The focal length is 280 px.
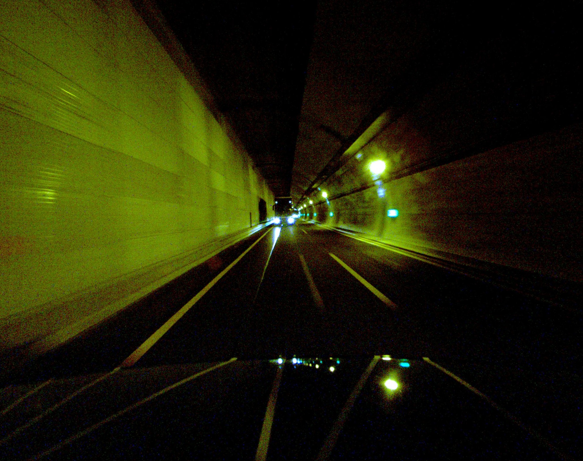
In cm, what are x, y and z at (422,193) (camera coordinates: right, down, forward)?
(539, -153, 1150)

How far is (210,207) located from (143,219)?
667 cm

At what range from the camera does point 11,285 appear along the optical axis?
145 inches

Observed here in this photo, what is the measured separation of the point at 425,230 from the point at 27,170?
466 inches

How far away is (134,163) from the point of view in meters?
6.86

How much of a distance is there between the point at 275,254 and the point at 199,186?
176 inches

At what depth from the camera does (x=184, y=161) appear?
33.9ft

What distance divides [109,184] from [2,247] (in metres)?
2.61

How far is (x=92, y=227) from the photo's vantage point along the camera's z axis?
5255 mm

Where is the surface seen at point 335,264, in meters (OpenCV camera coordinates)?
(1.42, 1.07, 8.96)

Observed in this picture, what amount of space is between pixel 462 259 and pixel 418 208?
3838 mm

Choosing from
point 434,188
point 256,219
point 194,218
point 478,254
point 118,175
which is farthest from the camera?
point 256,219

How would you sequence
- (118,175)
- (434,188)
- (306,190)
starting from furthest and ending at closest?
(306,190) > (434,188) > (118,175)

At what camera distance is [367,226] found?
19102 millimetres

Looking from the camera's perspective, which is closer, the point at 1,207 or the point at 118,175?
the point at 1,207

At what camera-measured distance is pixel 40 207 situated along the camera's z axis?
4.15 metres

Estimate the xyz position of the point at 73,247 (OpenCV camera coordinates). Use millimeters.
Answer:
(-3818, 298, 4774)

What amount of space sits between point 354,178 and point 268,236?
7668 mm

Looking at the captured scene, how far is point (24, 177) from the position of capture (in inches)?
153

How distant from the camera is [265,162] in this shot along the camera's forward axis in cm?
3380

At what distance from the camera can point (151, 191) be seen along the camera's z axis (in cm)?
773

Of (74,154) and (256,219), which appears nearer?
(74,154)

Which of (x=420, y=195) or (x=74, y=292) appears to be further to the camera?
(x=420, y=195)
